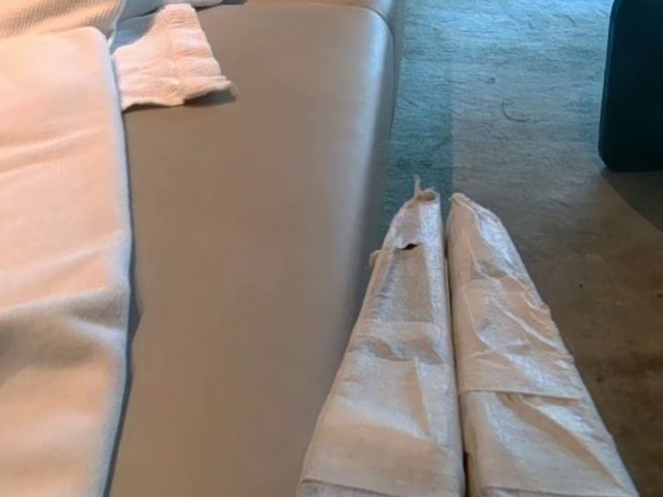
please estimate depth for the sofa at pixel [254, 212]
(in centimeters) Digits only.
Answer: 50.2
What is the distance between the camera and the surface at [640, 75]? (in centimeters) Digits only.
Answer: 111.6
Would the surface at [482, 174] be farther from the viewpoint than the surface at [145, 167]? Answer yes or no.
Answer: Yes
